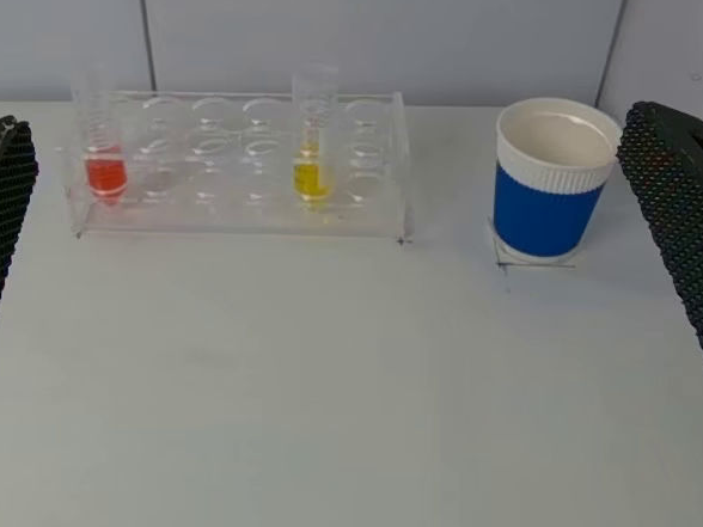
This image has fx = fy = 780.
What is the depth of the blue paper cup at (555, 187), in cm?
51.2
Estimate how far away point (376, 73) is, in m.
0.685
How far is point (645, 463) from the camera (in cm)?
40.6
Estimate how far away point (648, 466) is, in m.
0.405
